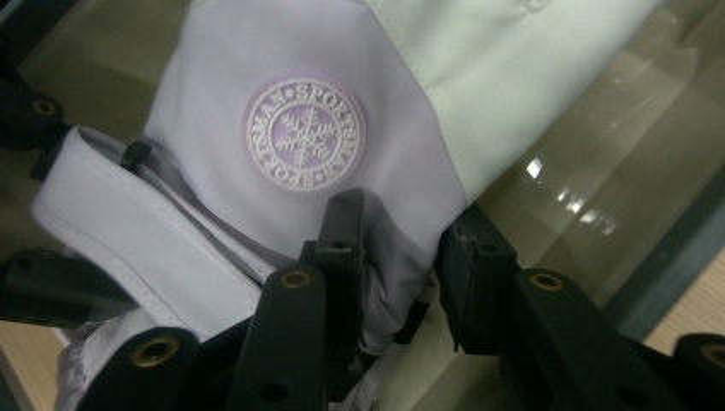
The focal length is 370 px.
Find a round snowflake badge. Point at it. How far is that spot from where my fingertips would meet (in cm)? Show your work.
Where the fingertips would meet: pixel (391, 226), depth: about 11.2 cm
Round snowflake badge: pixel (303, 115), depth: about 8.5 cm
Forward = object depth - fingertip depth = 8.5 - 11.2 = -2.7 cm
Right of the fingertips: about -2.2 cm
Down from the fingertips: about -2.7 cm
Distance = sqrt(forward^2 + right^2 + down^2) = sqrt((-2.7)^2 + (-2.2)^2 + (-2.7)^2) = 4.4 cm
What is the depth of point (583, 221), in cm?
14.9
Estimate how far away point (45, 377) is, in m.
0.178
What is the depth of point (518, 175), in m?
0.157
